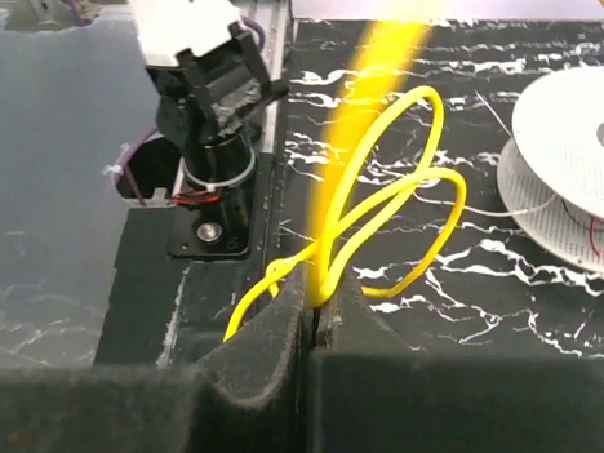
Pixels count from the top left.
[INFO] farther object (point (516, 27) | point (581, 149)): point (516, 27)
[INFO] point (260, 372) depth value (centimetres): 8
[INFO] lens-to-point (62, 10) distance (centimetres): 72
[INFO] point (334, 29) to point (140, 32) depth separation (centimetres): 27
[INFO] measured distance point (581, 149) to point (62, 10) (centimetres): 63
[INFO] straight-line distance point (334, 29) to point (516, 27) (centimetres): 23
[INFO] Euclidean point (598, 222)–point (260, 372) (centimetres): 48
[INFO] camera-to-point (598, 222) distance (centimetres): 47
